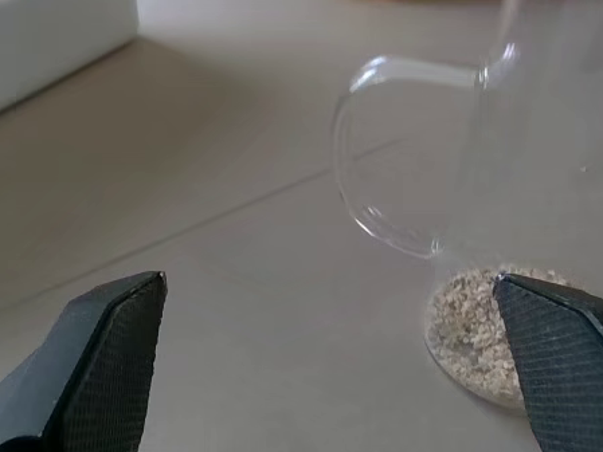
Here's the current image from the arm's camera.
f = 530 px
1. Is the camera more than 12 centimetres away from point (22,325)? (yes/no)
yes
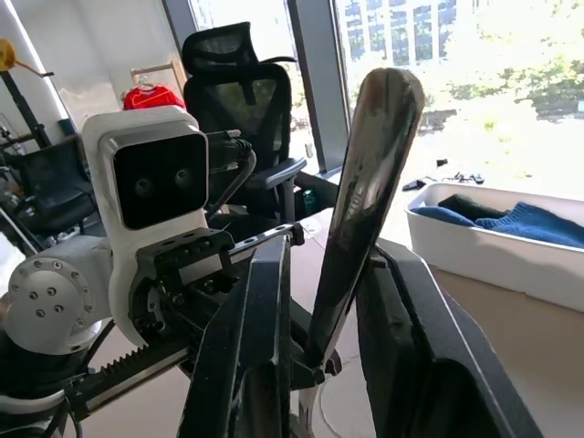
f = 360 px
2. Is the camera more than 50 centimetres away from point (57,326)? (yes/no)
no
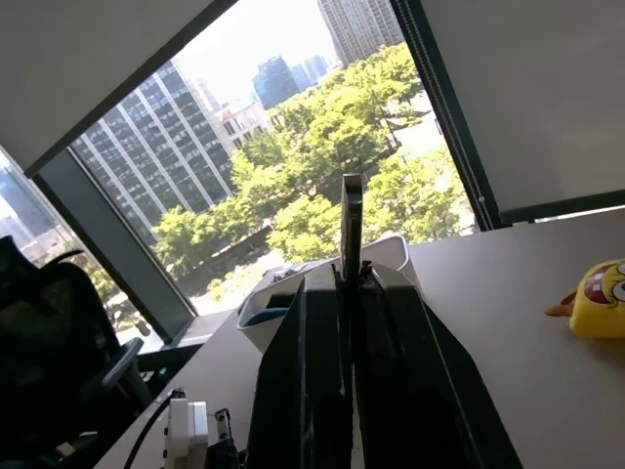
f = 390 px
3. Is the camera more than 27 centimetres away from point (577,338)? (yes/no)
yes
